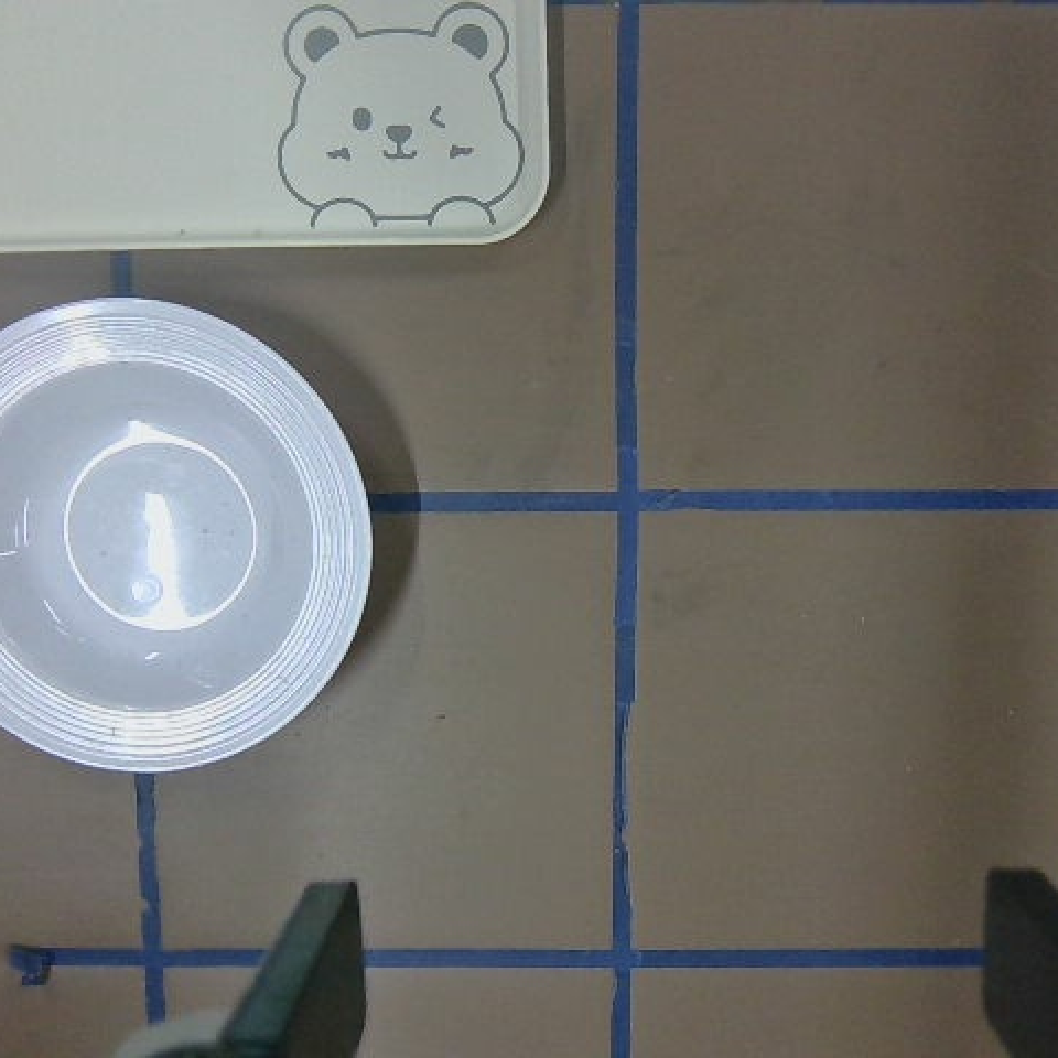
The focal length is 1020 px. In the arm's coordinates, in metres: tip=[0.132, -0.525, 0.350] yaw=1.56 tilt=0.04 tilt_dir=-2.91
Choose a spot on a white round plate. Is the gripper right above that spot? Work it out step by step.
White round plate: at (133, 516)
Going straight down, the gripper lands at: (625, 607)
Error right in the picture ~ -0.239 m
Error up in the picture ~ 0.049 m
Picture right, in the arm's axes = (cos(yaw), sin(yaw)) = (cos(1.56), sin(1.56)) = (0.011, 1.000)
Picture up, in the arm's axes = (-sin(yaw), cos(yaw)) = (-1.000, 0.011)
Move = error right * picture right + error up * picture up = -0.239 * (0.011, 1.000) + 0.049 * (-1.000, 0.011) = (-0.052, -0.238) m
New position = tip + move = (0.132, -0.525) + (-0.052, -0.238) = (0.080, -0.763) m
Distance to move = sqrt((-0.052)**2 + (-0.238)**2) = 0.244 m
Lined up (within 0.02 m)? 0.244 >= 0.02, so no
